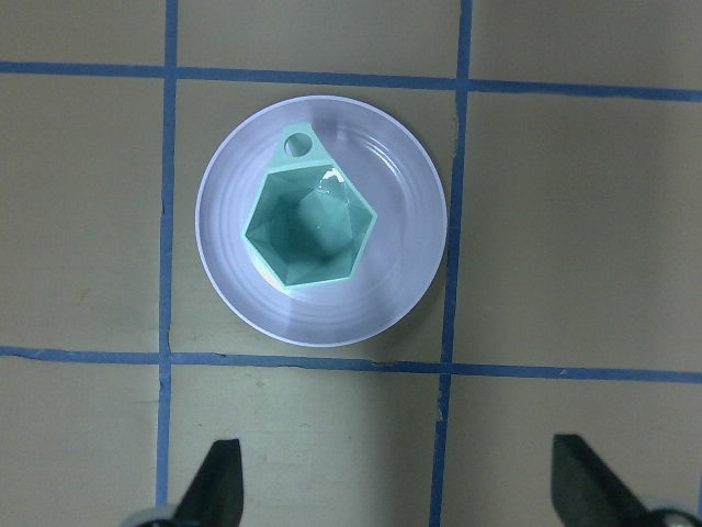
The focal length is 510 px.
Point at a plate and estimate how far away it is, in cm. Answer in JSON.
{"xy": [396, 287], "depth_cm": 42.5}
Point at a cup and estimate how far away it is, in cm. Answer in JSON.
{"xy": [307, 231], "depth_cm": 42.8}
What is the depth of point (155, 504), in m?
0.448
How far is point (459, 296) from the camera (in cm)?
43.8
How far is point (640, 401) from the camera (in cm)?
44.7
